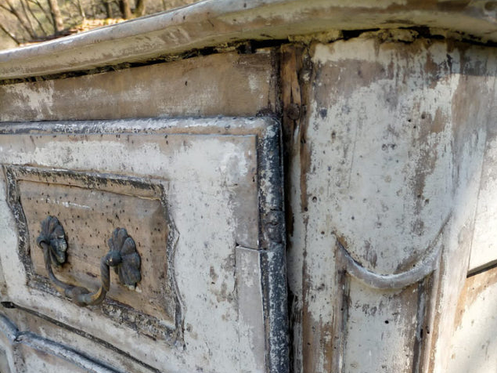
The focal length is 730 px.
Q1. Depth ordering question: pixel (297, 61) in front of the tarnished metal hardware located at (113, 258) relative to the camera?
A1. Yes

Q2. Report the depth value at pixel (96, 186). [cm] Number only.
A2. 71.9

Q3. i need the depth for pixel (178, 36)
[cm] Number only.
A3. 59.1

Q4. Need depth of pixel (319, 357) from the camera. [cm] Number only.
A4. 62.1

